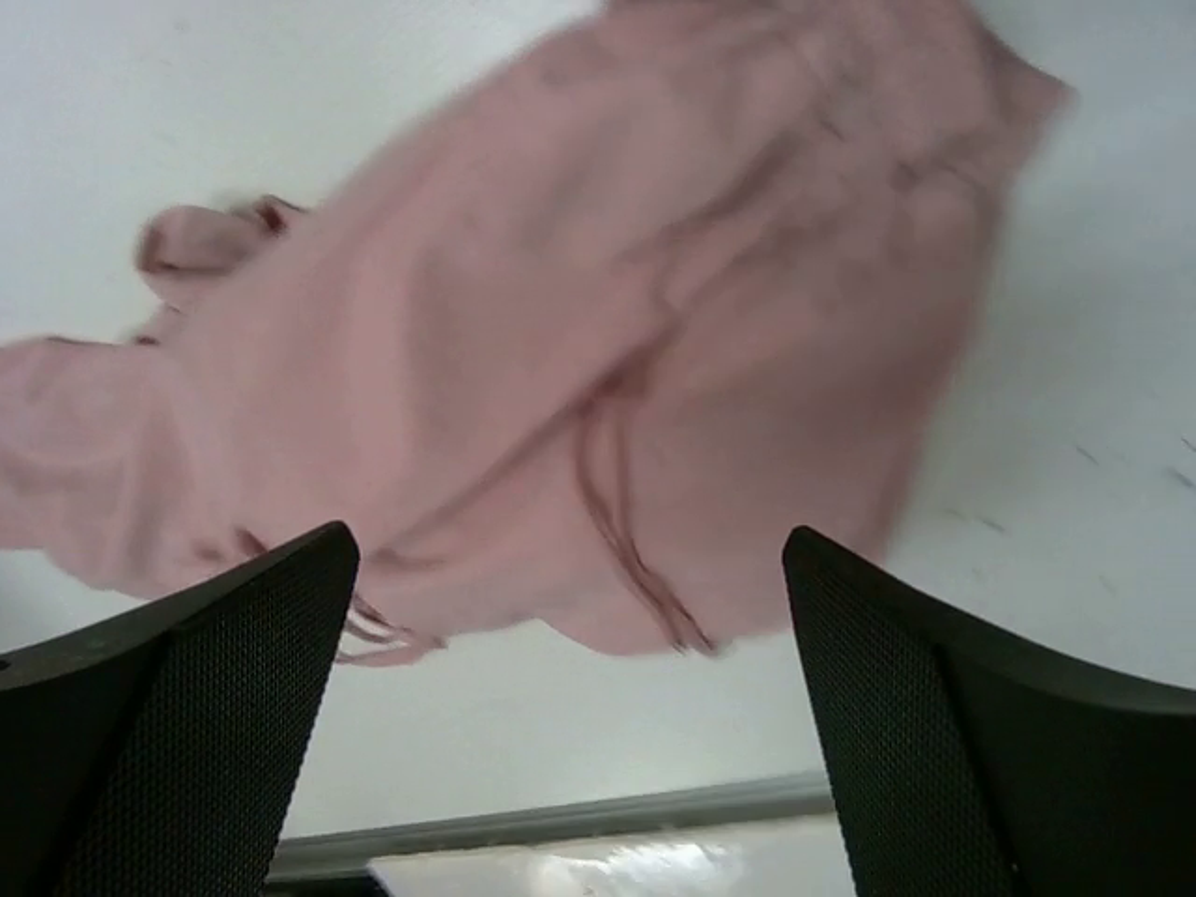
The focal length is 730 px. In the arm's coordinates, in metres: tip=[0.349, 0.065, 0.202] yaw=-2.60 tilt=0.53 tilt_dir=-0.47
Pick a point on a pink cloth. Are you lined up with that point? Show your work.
Pink cloth: at (628, 322)
Going straight down, the gripper lands at: (700, 340)
Error right in the image ~ -0.025 m
Error up in the image ~ 0.007 m
Image right, in the arm's axes = (cos(yaw), sin(yaw)) = (cos(-2.60), sin(-2.60)) = (-0.857, -0.516)
Image up, in the arm's axes = (-sin(yaw), cos(yaw)) = (0.516, -0.857)
Move = error right * image right + error up * image up = -0.025 * (-0.857, -0.516) + 0.007 * (0.516, -0.857) = (0.025, 0.007) m
Target = tip + move = (0.349, 0.065) + (0.025, 0.007) = (0.374, 0.072) m
Distance to move = sqrt(0.025**2 + 0.007**2) = 0.026 m
Lined up (within 0.02 m)? 0.026 >= 0.02, so no
